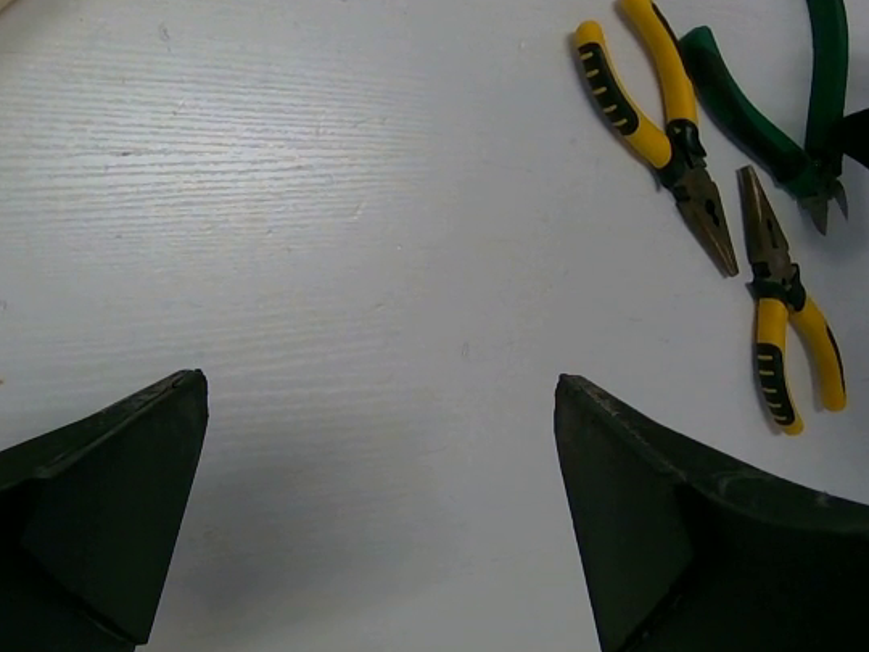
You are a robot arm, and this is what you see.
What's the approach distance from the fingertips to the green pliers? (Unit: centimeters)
21.5

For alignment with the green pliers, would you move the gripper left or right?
right

